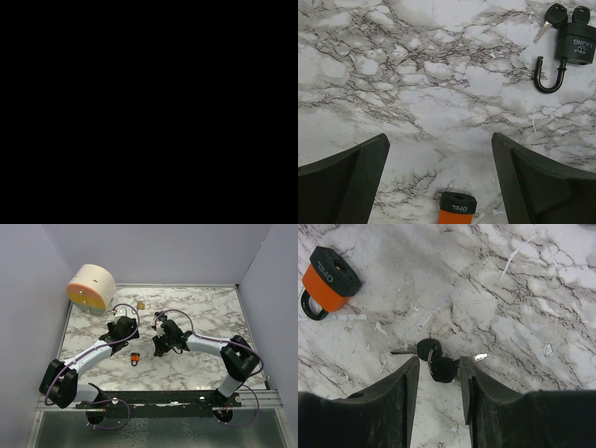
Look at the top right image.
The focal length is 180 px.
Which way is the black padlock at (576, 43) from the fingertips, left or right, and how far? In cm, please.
right 18.7 centimeters
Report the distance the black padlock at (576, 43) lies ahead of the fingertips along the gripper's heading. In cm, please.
15.5 centimeters
